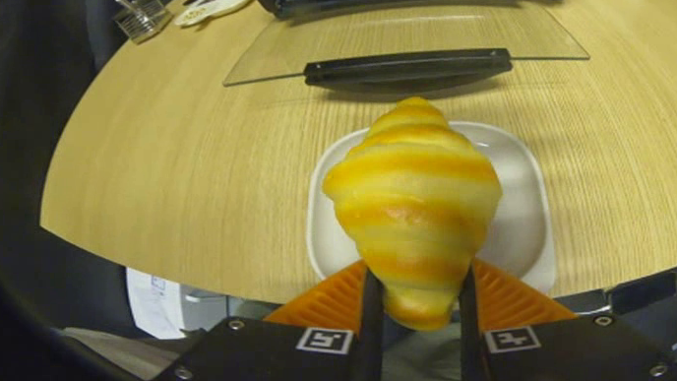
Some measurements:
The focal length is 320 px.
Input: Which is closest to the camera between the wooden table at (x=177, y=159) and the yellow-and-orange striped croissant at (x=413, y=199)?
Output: yellow-and-orange striped croissant
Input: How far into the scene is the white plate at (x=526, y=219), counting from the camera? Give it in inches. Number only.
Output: 6.7
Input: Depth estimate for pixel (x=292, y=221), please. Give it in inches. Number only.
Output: 8.6
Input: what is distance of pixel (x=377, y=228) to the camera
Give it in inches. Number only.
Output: 4.3
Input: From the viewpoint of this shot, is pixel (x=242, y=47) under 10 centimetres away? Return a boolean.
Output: false
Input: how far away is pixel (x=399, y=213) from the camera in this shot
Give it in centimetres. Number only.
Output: 10.5
